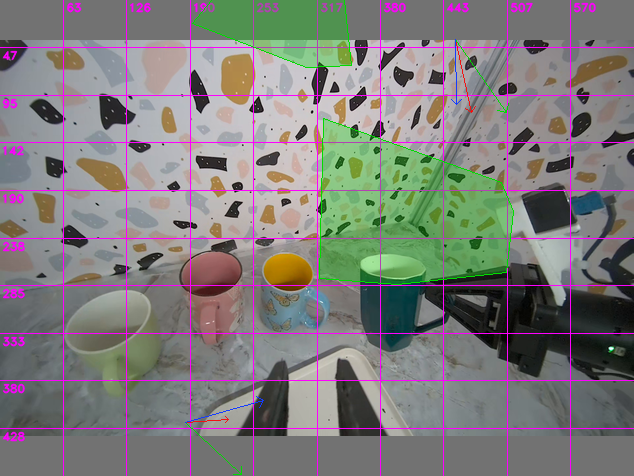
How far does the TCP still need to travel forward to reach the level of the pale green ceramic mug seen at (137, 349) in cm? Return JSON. {"result_cm": 13.8}
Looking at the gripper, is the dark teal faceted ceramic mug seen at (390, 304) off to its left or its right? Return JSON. {"result": "right"}
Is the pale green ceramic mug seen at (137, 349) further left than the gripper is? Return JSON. {"result": true}
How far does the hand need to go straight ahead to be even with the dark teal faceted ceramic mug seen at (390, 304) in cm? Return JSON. {"result_cm": 15.6}
